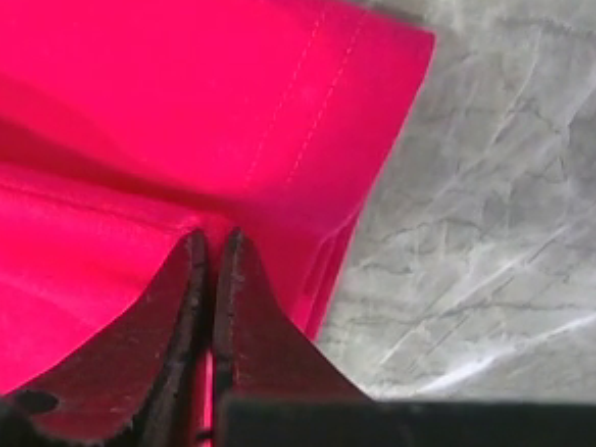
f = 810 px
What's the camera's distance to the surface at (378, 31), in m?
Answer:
0.154 m.
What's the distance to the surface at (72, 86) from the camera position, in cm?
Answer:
16.1 cm.
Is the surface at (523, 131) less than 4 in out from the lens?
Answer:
No.
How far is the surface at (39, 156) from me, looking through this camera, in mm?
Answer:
170 mm.
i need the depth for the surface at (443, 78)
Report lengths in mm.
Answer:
162 mm.
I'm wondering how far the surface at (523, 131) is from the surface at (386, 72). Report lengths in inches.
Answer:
1.3 in.
